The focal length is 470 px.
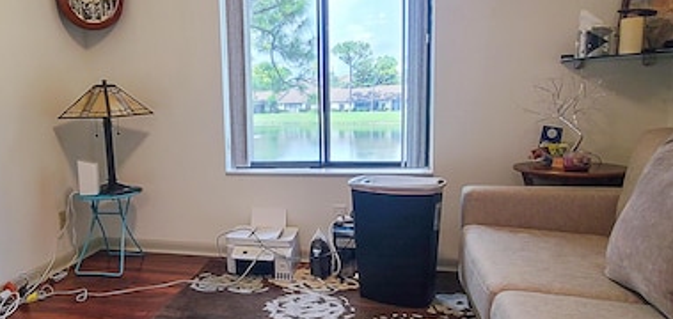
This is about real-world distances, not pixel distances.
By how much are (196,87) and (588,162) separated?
219 centimetres

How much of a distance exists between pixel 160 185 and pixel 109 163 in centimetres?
41

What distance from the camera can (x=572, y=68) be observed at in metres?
2.76

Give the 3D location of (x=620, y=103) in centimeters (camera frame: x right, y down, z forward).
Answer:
(143, -29, 275)

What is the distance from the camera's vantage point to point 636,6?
104 inches

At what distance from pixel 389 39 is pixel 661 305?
2.01 metres

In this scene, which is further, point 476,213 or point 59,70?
point 59,70

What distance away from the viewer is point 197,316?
219cm

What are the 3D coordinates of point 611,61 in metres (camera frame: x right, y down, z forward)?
(1.37, -0.50, 2.73)

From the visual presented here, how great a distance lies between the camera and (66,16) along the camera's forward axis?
2.76 meters

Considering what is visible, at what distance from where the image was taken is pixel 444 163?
289 cm

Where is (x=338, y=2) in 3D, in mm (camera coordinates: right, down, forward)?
(-13, -972, 2986)

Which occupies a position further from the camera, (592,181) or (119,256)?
(119,256)

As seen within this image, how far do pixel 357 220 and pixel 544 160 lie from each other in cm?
98

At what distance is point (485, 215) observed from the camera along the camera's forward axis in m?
2.27

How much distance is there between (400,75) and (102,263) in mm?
2252

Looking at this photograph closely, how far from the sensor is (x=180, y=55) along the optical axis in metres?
2.94

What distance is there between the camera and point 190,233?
308 cm

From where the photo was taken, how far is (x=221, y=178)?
3024 mm

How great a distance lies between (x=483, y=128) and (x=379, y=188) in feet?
2.82

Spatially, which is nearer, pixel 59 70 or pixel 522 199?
pixel 522 199
